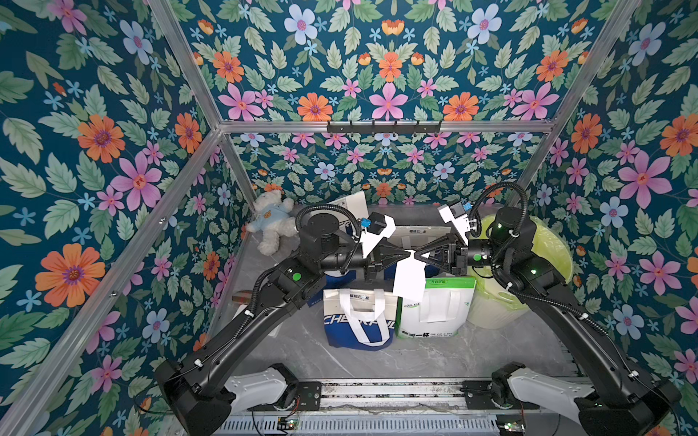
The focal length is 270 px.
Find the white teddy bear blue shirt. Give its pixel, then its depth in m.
(272, 217), 1.064 m
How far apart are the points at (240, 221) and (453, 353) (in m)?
0.974
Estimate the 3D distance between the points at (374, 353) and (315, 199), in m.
0.717
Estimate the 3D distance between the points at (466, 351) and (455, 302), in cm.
22.3
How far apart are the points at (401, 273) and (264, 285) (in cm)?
29.6
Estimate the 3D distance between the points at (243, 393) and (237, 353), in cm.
14.6
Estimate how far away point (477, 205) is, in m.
0.533
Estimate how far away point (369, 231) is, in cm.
48.7
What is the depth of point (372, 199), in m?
1.237
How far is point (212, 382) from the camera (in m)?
0.394
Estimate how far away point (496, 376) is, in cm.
68.1
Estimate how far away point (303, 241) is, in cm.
46.7
